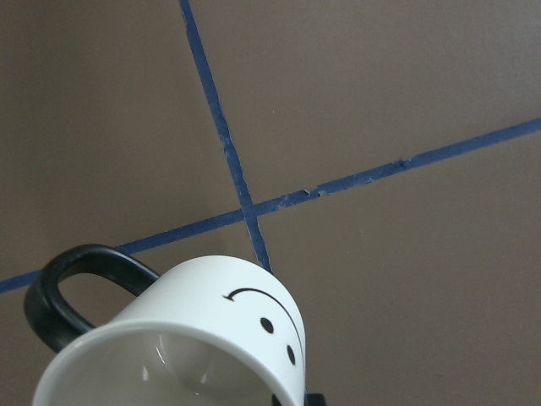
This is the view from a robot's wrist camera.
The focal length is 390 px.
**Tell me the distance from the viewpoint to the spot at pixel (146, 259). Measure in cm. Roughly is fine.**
Roughly 32 centimetres

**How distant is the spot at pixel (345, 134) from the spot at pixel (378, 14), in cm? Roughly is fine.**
Roughly 10 centimetres

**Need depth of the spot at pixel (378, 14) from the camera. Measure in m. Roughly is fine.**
Roughly 0.32 metres

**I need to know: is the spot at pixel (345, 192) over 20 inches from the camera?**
Nope

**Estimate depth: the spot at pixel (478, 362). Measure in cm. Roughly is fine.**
Roughly 31 centimetres

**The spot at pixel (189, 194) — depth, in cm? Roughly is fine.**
Roughly 32 centimetres

